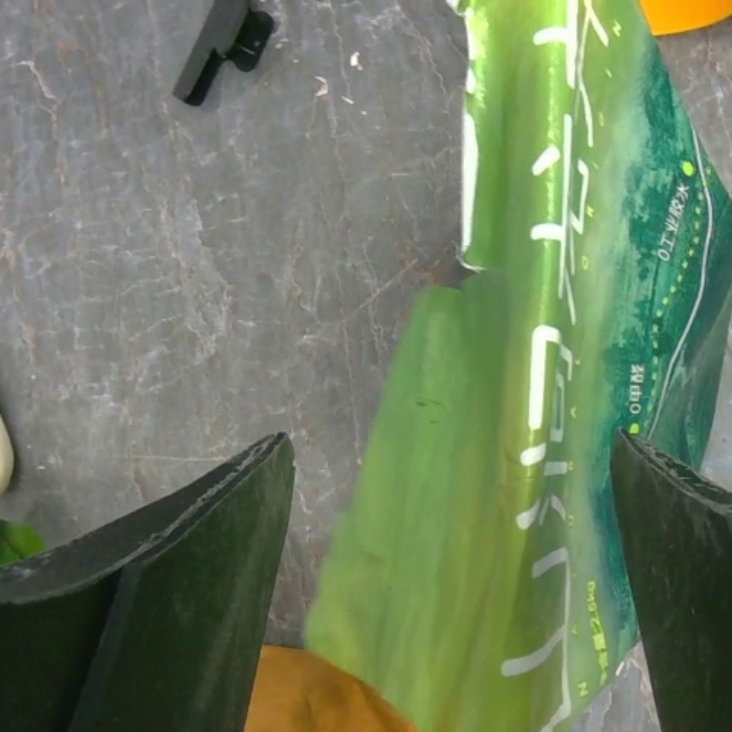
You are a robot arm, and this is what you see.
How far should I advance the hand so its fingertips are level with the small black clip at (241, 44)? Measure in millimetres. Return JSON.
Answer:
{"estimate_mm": 309}
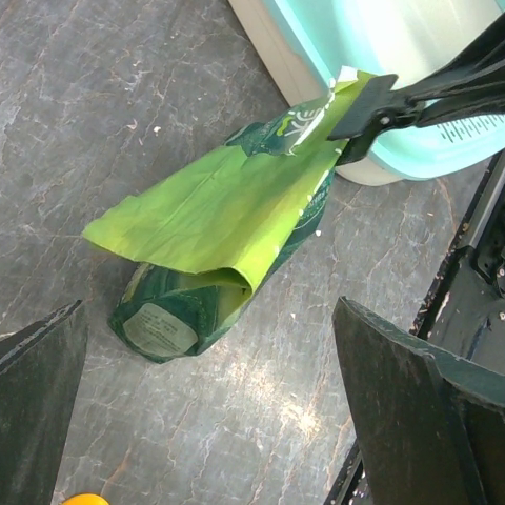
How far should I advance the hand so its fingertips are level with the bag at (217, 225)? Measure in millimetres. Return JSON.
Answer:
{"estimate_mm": 94}
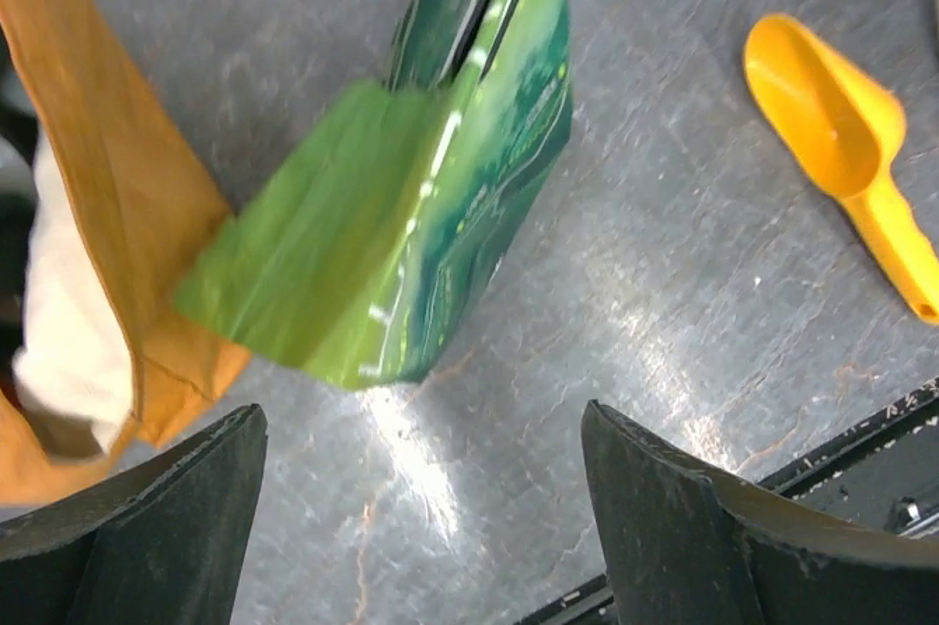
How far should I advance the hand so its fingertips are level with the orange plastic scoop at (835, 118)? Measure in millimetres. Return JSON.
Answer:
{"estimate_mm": 248}
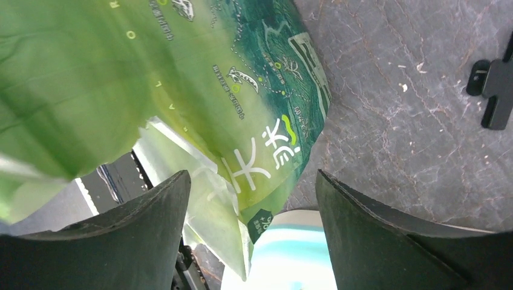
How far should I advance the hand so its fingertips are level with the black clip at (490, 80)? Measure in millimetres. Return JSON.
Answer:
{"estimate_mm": 126}
